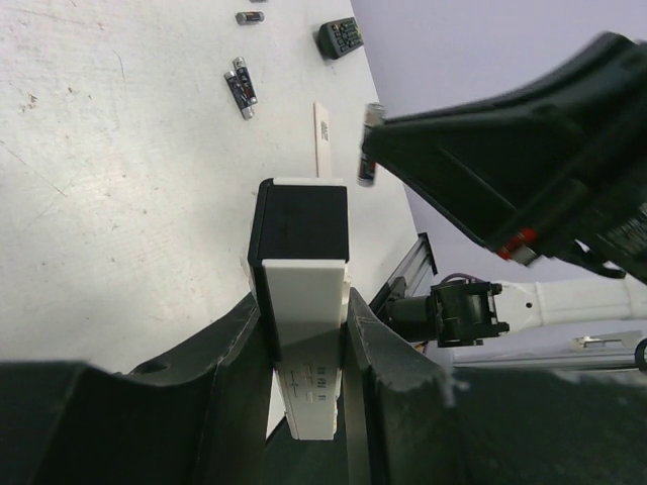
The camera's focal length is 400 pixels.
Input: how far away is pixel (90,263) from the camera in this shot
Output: approx. 8.5 in
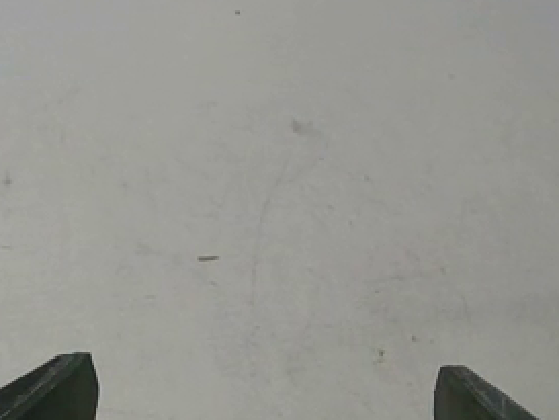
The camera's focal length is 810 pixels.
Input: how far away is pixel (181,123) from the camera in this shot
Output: approx. 20.7 in
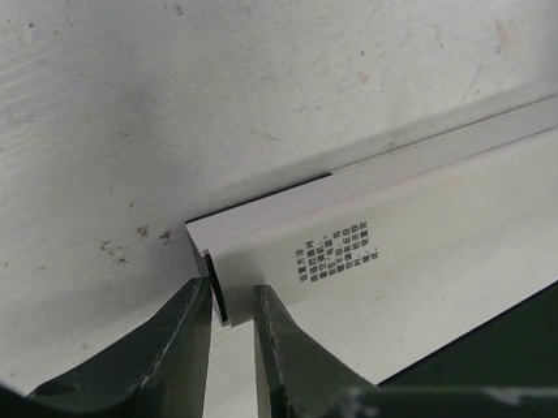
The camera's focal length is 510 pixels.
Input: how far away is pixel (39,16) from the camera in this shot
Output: approx. 4.8 in
